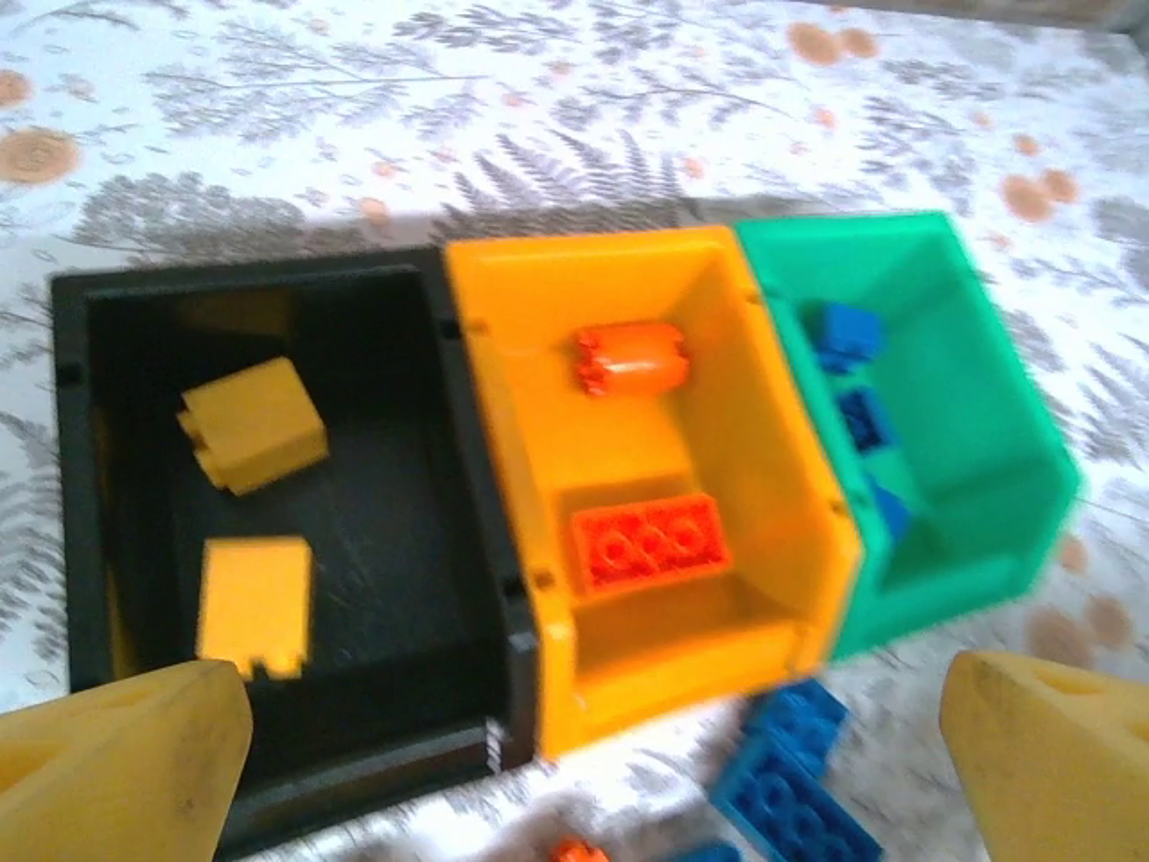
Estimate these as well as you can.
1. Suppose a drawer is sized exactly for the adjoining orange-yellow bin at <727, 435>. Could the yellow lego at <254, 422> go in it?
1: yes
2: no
1: yes
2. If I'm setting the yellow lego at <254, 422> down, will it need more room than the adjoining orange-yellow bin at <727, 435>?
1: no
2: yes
1: no
